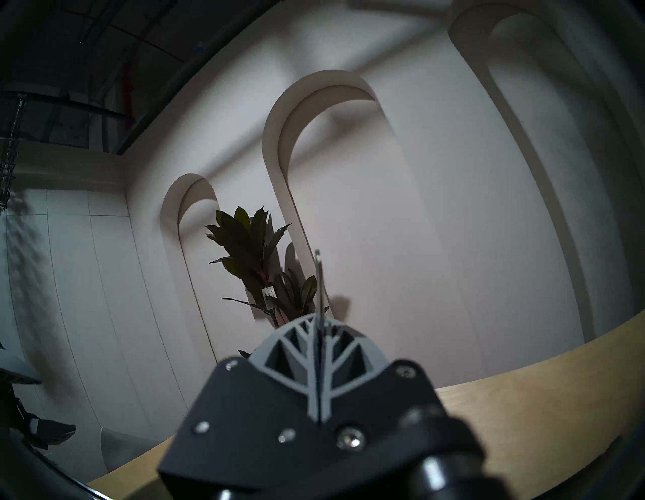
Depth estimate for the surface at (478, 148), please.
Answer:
42.4 inches
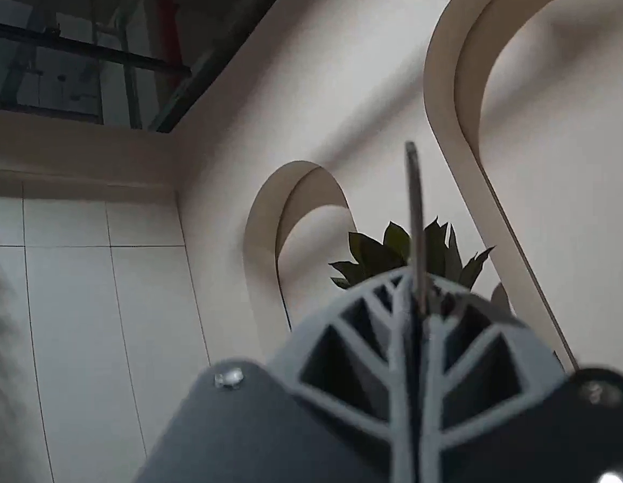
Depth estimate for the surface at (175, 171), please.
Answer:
128.1 inches
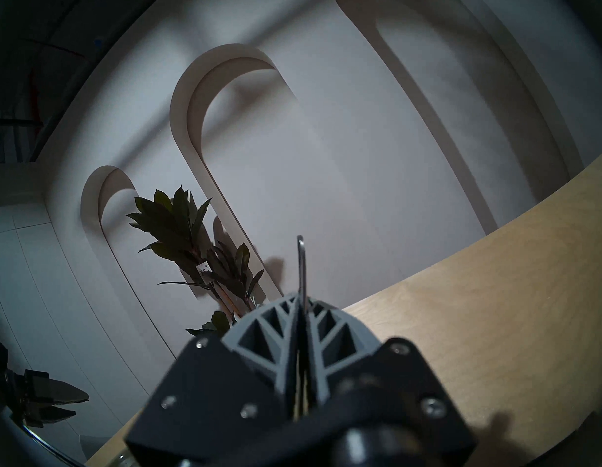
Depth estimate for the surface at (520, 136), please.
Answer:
46.9 inches
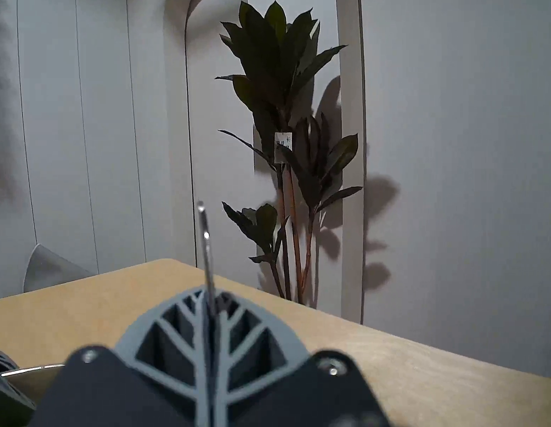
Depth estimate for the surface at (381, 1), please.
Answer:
55.4 inches
